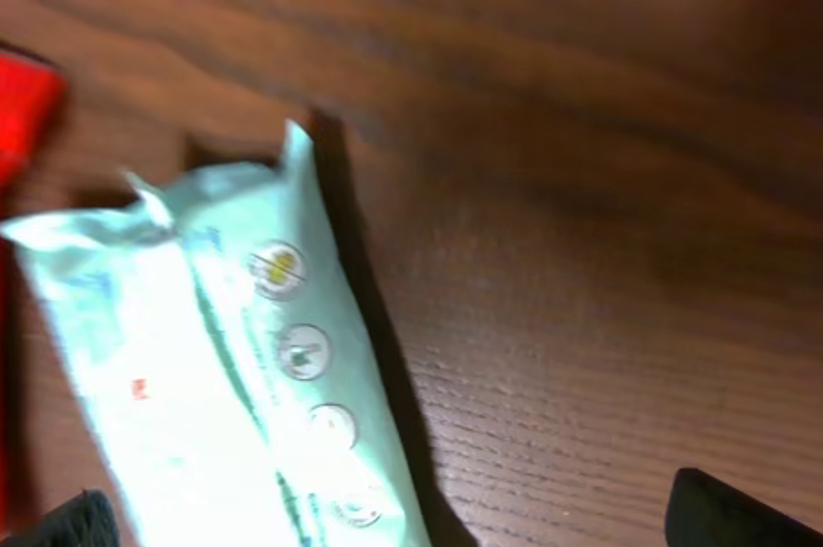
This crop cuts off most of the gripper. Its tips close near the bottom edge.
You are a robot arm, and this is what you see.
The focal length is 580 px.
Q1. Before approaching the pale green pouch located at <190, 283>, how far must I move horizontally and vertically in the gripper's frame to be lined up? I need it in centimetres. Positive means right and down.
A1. [-4.2, -2.5]

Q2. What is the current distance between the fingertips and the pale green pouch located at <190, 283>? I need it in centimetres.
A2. 6.9

